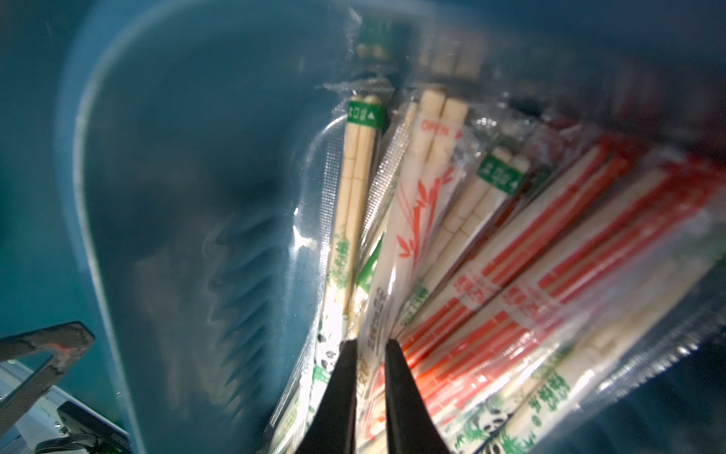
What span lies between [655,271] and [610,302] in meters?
0.012

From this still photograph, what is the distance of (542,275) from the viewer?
69 millimetres

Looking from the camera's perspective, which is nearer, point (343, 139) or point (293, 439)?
point (343, 139)

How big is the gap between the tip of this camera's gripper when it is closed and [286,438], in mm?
95

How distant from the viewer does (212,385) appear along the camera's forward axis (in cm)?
10.7

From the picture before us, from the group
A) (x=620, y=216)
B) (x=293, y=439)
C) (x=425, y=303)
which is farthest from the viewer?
(x=293, y=439)

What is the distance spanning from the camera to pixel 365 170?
7.7 centimetres

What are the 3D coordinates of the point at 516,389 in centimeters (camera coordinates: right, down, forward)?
(5.1, 5.3, 8.4)

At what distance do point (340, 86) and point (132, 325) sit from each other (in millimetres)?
82

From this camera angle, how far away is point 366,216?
0.268 feet

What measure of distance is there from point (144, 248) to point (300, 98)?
5.3cm

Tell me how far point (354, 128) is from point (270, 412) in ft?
0.557

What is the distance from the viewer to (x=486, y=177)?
67 mm

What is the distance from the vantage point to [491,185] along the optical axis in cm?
6.7

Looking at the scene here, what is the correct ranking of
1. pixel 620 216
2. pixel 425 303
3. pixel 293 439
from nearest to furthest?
pixel 620 216 < pixel 425 303 < pixel 293 439

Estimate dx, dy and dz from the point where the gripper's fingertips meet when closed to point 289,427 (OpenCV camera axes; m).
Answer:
(-0.041, 0.059, 0.048)

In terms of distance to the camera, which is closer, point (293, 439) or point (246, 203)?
point (246, 203)

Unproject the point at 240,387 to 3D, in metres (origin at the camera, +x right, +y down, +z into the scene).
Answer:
(-0.061, 0.078, 0.127)

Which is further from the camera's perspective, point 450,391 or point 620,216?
point 450,391

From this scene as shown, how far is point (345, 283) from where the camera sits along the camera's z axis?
88 mm

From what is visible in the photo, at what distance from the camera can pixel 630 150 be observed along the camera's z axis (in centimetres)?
6.0

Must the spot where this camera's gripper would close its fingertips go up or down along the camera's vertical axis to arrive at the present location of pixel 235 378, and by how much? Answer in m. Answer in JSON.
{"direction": "down", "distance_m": 0.019}

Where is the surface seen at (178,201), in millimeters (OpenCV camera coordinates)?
(-46, -4, 64)

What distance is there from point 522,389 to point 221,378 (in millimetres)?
118

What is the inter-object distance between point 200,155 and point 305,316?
0.307 feet

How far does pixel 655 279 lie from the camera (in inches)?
2.49

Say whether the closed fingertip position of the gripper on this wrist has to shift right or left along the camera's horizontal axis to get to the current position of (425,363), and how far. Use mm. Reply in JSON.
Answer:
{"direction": "right", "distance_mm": 21}
